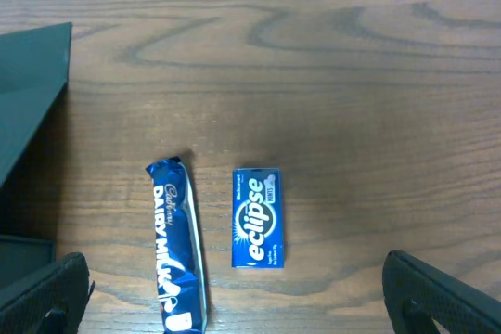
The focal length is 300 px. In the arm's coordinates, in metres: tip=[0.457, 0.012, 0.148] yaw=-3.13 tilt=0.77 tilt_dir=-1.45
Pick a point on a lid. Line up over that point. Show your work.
Lid: pixel (2, 77)
Spot straight below the gripper: (252, 273)
Gap right in the picture ≈ -0.269 m
Gap up in the picture ≈ 0.198 m
Picture right, in the arm's axes = (cos(yaw), sin(yaw)) = (cos(-3.13), sin(-3.13)) = (-1.000, -0.012)
Picture up, in the arm's axes = (-sin(yaw), cos(yaw)) = (0.012, -1.000)
Move = gap right · picture right + gap up · picture up = -0.269 · (-1.000, -0.012) + 0.198 · (0.012, -1.000) = (0.271, -0.195) m
New position = tip + move = (0.457, 0.012) + (0.271, -0.195) = (0.728, -0.183) m
Length of the move = √(0.271² + (-0.195)²) = 0.334 m
Lined up before moving (within 0.02 m)? 0.334 ≥ 0.02, so no
